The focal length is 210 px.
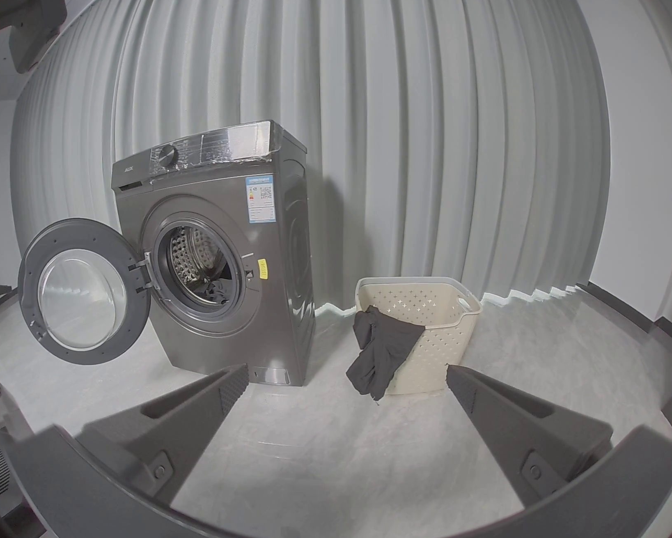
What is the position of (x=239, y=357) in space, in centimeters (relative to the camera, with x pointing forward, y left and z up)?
(68.1, 33.5, -30.9)

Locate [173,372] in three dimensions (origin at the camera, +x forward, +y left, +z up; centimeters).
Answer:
(74.8, 71.3, -46.0)

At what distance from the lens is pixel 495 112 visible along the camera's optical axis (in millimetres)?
765

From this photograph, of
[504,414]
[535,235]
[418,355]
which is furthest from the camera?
[535,235]

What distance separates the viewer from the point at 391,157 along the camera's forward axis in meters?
0.903

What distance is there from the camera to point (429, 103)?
777 millimetres

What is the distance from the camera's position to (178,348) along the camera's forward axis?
0.704 metres

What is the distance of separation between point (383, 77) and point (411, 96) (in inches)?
6.42

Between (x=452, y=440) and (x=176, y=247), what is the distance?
48.64 inches

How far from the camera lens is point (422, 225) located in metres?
1.025

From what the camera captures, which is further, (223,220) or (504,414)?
(223,220)

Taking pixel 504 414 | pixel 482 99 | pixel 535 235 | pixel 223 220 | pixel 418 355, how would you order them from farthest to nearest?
pixel 535 235
pixel 482 99
pixel 418 355
pixel 223 220
pixel 504 414

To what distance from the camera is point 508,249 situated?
3.502ft

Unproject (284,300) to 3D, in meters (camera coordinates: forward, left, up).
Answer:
(0.581, 0.142, -0.087)

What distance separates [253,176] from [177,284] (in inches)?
19.84

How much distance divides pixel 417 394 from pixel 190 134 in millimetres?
1573

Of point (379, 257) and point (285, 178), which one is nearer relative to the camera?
point (285, 178)

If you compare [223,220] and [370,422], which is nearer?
[223,220]

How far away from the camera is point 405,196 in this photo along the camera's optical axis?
39.32 inches

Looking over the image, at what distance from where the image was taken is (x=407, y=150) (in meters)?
0.912

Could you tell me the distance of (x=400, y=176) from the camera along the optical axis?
930 millimetres

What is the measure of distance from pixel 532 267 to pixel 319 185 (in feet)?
4.748

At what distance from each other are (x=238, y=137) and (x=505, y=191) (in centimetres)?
131.3
